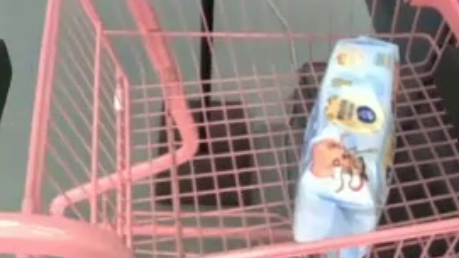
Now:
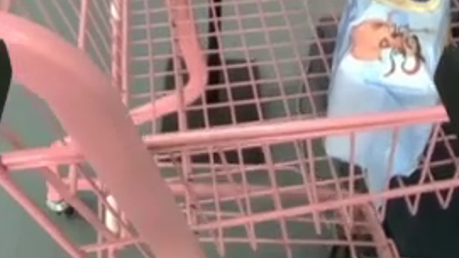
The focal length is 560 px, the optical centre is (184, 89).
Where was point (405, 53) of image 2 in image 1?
[352, 173]
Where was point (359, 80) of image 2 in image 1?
[316, 197]
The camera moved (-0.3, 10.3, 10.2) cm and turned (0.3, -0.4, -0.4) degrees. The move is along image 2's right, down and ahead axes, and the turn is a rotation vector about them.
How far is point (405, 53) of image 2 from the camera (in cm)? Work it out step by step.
In image 1: (352, 173)
Lens distortion: small
With the camera's turn undone = (352, 173) rotated by (-0.3, 0.4, 0.4) degrees = (356, 177)
Parallax in y = 177 - 53 = 124 px
Pixels from centre = 177 - 89 = 88 px
Depth = (focal length * move down - pixels from centre * move ahead) / parallax = (560 * 10.3 - 88 * 10.2) / 124 = (5768 - 897.6) / 124 = 4870.4 / 124 = 39.3 cm
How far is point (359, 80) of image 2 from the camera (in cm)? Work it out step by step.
In image 1: (316, 197)
Lens distortion: small
With the camera's turn undone = (316, 197) rotated by (-0.3, 0.4, 0.4) degrees = (320, 201)
Parallax in y = 201 - 80 = 121 px
Pixels from centre = 201 - 89 = 112 px
Depth = (focal length * move down - pixels from centre * move ahead) / parallax = (560 * 10.3 - 112 * 10.2) / 121 = (5768 - 1142.4) / 121 = 4625.6 / 121 = 38.2 cm
